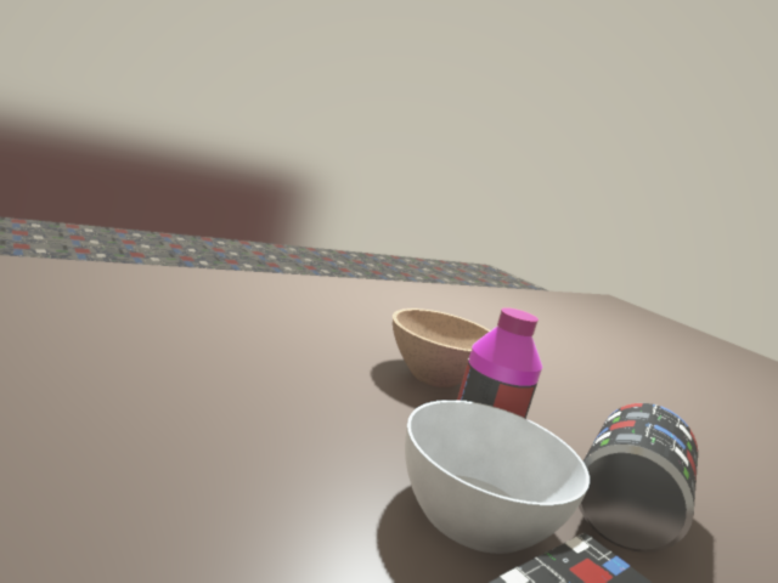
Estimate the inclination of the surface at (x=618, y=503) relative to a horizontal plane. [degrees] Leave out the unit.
90

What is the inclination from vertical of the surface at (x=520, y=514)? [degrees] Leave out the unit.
6

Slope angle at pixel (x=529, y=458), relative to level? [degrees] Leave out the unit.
70

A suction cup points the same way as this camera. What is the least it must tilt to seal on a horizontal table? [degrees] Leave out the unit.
76

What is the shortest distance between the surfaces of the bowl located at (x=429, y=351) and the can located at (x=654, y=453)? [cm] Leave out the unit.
12.1

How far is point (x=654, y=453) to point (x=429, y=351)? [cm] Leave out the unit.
22.4

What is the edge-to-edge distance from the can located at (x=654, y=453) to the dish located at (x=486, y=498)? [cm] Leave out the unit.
0.8

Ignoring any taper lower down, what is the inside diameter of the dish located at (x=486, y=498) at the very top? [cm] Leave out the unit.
11.8

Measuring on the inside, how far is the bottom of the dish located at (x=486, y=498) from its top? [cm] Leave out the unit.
5.1

